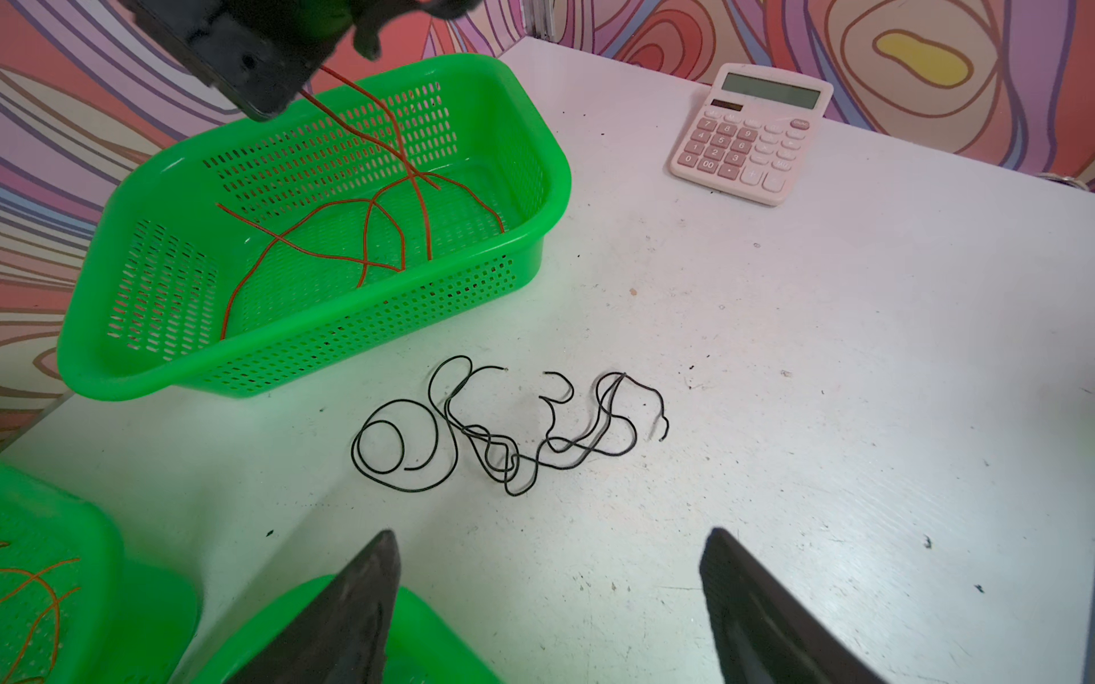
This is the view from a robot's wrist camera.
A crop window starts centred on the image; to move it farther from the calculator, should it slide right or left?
left

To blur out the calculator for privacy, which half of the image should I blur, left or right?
right

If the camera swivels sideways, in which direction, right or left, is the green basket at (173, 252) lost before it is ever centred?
right

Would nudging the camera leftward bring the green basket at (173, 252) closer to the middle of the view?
yes

